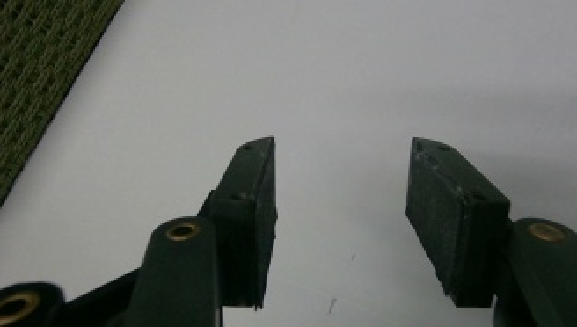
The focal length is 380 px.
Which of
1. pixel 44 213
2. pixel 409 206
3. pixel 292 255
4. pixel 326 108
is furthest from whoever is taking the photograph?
pixel 44 213

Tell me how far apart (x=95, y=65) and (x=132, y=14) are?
0.062 metres

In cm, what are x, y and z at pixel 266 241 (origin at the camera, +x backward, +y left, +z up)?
(-8.7, 0.5, -1.7)

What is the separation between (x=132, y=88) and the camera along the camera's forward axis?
0.311 meters

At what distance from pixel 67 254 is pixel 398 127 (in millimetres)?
235

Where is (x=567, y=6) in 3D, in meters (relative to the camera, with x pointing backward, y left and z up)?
(-0.130, -0.102, 0.057)

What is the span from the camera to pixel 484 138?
131 mm

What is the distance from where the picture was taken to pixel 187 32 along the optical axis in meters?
0.296

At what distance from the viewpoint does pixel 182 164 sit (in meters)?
0.231

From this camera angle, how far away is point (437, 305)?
0.120 m

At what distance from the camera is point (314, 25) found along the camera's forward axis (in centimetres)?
21.0

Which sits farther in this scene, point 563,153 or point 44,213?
point 44,213

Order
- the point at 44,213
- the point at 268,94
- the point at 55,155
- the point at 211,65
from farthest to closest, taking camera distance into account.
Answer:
the point at 55,155
the point at 44,213
the point at 211,65
the point at 268,94

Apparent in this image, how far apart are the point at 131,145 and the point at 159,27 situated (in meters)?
0.117

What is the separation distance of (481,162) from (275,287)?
0.093 meters

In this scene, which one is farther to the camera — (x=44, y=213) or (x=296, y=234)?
(x=44, y=213)

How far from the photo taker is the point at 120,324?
6.5 centimetres

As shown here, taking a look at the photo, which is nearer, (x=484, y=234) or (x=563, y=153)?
(x=484, y=234)

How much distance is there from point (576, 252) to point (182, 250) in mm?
65

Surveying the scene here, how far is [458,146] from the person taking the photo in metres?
0.136

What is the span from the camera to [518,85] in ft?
0.428

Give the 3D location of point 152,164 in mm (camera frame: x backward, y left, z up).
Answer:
(-250, 87, 0)

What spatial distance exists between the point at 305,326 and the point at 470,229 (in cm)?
9.5
